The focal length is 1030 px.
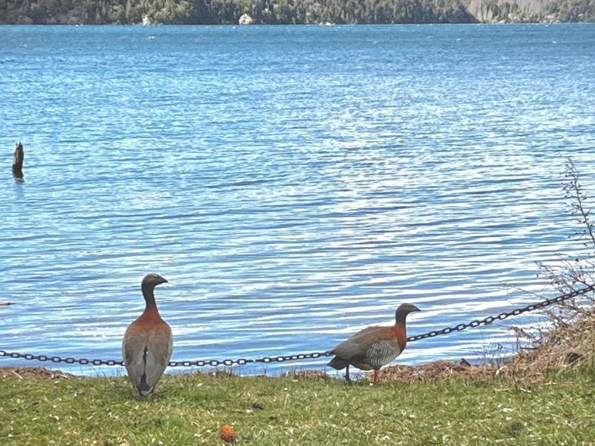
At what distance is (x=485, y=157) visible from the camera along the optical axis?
41202 millimetres

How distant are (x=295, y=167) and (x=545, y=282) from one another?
856 inches

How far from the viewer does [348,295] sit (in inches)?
750

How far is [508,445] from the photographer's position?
9.20 metres

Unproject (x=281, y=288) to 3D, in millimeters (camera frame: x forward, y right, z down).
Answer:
(19888, -314, 1264)

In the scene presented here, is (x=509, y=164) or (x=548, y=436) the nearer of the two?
(x=548, y=436)

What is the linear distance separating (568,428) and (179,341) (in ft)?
26.6

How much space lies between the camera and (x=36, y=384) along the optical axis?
11536 millimetres

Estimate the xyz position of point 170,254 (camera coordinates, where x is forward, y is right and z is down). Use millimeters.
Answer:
(23836, -2938, 726)

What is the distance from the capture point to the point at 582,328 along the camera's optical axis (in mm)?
12984

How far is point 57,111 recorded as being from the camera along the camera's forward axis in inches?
2673

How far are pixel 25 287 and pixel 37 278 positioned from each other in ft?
2.60

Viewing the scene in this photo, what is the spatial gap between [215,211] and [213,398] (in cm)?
1916

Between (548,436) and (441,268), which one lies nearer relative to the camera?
(548,436)

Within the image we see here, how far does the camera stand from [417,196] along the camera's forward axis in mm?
31131

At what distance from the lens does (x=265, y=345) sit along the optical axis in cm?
1607

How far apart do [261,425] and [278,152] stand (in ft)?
116

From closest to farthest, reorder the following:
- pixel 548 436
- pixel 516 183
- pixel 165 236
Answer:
1. pixel 548 436
2. pixel 165 236
3. pixel 516 183

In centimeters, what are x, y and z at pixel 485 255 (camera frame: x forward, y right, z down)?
(2230, 408, 71)

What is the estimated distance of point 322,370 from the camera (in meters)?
14.1

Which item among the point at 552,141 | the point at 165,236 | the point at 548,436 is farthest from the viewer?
the point at 552,141

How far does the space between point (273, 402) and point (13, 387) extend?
2.89m

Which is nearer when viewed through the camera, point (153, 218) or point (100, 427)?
point (100, 427)
